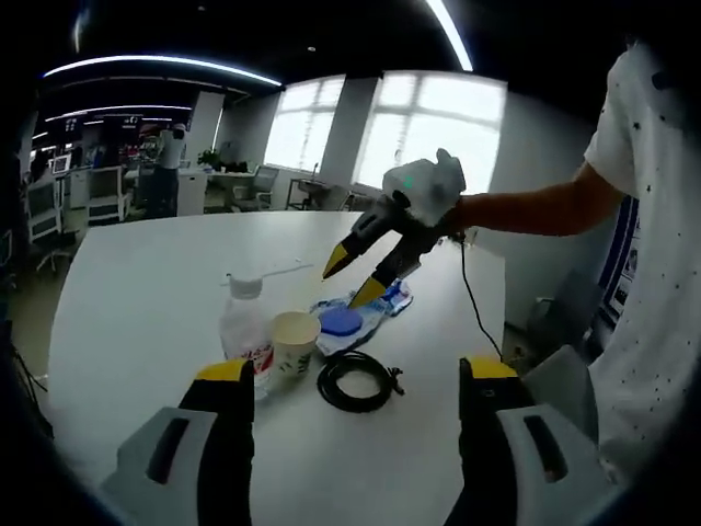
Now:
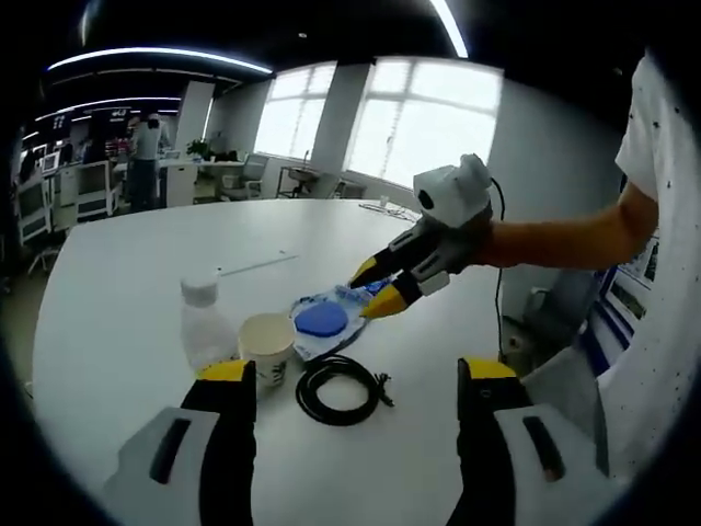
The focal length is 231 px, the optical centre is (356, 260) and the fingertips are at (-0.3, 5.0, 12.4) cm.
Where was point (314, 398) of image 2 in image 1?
[334, 387]
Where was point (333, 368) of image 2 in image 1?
[350, 363]
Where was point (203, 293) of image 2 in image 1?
[251, 286]
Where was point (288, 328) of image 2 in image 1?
[314, 323]
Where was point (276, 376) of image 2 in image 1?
[301, 367]
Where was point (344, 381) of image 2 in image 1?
[360, 374]
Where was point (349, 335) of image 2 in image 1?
[365, 334]
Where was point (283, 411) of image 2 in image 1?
[305, 399]
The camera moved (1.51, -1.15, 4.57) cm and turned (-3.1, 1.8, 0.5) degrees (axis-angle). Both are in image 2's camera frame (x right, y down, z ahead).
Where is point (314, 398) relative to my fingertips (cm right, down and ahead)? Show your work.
Match in image 1: (334, 387)
Lens distortion: too large to triangulate
Estimated depth ≈ 24.8 cm
Right of the camera ≈ -5.3 cm
Down from the camera ≈ 17.3 cm
Offset = (right, down, depth) − fingertips = (-5.3, 17.3, 24.8) − (-0.3, 5.0, 12.4) = (-5.0, 12.3, 12.4) cm
Between the fingers? no
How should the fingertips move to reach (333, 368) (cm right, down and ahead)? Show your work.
Match in image 1: (350, 363)
Lens distortion: too large to triangulate
Estimated depth ≈ 30.9 cm
Right of the camera ≈ -3.4 cm
Down from the camera ≈ 15.8 cm
Offset = (right, down, depth) − fingertips = (-3.4, 15.8, 30.9) − (-0.3, 5.0, 12.4) = (-3.1, 10.8, 18.5) cm
Between the fingers? no
